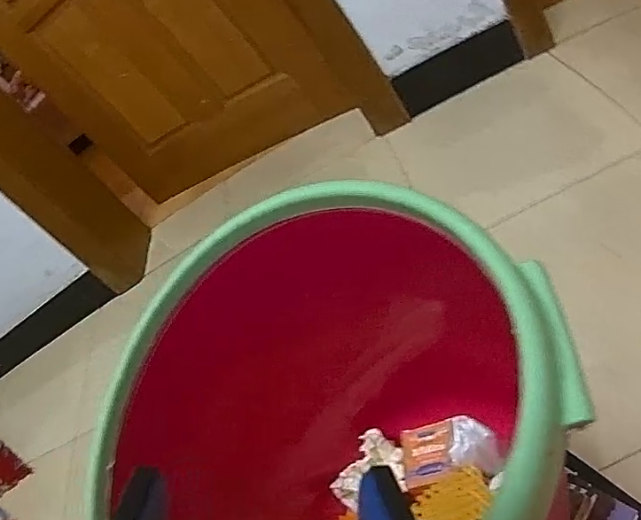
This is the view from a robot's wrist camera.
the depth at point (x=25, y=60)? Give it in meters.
1.414 m from the camera.
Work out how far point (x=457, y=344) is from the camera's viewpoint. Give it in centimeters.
Its depth is about 33.6 cm.
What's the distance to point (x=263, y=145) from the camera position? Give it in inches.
63.9 in, roughly.
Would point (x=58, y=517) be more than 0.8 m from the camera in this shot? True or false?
true
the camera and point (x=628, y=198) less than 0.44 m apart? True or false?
false
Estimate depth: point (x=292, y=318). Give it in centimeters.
Its depth is about 33.9 cm.
